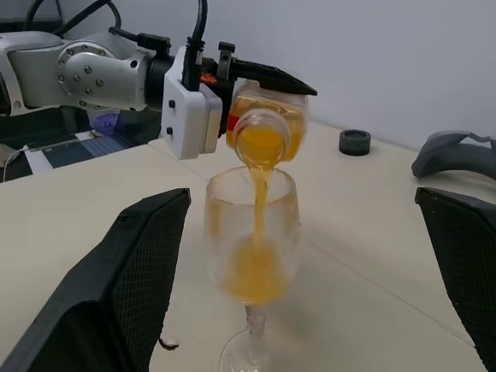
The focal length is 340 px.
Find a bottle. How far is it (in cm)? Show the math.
Location: (267, 128)
Opposite edges: (229, 117), (303, 138)
Size in pixels = sqrt((303 - 229)**2 + (138 - 117)**2) = 77 px
Real size ~ 5.6 cm
Distance from the camera = focal length * real size / size in pixels = 340 * 5.6 / 77 = 24.7 cm
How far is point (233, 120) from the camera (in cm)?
23.4
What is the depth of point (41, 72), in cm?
25.4
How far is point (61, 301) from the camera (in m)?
0.056
